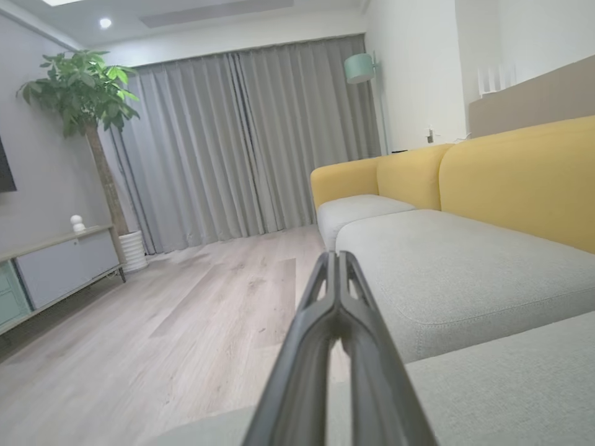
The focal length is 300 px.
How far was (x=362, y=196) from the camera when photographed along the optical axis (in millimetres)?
2511

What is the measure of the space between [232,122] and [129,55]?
3.971ft

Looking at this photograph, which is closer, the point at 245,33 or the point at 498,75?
the point at 498,75

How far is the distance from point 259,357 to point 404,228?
74.1cm

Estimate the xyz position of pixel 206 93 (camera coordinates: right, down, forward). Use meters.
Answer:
(-0.986, -1.417, 3.497)

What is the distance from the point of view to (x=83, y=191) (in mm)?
2908

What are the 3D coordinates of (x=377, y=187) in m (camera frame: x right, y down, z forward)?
(0.736, -0.329, 2.748)

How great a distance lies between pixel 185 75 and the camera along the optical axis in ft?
11.393

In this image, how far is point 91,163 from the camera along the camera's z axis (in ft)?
10.198

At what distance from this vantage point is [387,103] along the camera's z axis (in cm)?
301.6

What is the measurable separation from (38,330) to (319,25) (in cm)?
359.9

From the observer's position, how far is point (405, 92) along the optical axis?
2.519 meters

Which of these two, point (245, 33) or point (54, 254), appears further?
point (245, 33)

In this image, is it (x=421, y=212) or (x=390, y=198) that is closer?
(x=421, y=212)

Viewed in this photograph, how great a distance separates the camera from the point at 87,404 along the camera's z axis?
1.089 m

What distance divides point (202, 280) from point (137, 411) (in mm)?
1330

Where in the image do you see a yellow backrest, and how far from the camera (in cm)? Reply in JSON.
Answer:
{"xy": [559, 186], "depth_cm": 78.2}

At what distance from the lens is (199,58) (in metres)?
3.448
